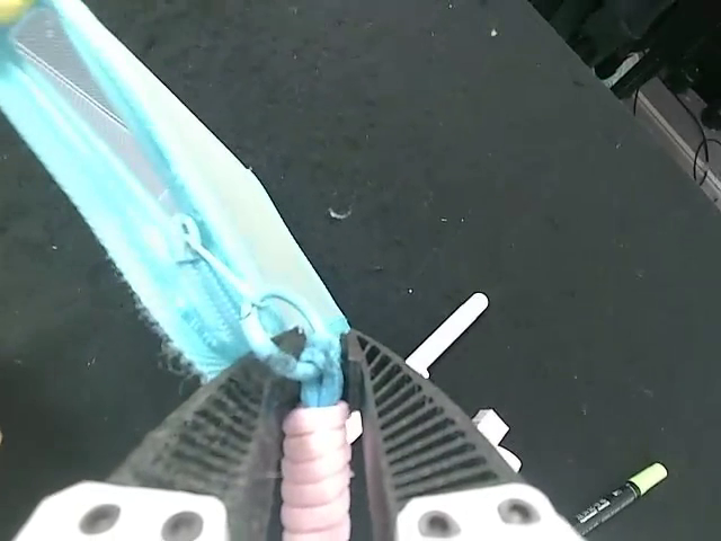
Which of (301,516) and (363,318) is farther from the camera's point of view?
(363,318)

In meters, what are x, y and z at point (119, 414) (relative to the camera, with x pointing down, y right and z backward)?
(0.081, -0.125, -0.275)

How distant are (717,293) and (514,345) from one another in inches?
6.56

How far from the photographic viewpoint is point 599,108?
40.5 cm

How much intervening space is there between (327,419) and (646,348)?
30.6cm

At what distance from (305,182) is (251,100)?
6.9 cm

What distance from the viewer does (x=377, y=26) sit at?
387mm

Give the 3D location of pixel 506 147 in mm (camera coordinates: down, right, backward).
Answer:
(-86, 112, -377)

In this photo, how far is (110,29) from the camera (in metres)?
0.344

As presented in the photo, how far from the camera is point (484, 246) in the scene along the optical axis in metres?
0.350

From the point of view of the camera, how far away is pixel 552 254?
14.08 inches

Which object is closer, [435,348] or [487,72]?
[435,348]

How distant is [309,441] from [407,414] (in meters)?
0.030

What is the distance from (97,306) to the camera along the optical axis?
29.0cm

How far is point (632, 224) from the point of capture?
1.237 ft

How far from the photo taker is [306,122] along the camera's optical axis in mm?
351

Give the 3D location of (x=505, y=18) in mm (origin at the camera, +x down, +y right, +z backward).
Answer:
(-197, 122, -414)

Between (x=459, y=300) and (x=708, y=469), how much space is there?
0.196 metres

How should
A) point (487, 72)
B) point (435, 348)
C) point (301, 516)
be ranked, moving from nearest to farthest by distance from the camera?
point (301, 516) → point (435, 348) → point (487, 72)

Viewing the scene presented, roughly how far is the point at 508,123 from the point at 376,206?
127 millimetres

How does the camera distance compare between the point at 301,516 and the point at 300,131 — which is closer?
the point at 301,516

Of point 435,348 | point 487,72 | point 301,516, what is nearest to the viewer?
point 301,516

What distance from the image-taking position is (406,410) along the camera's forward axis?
0.102m
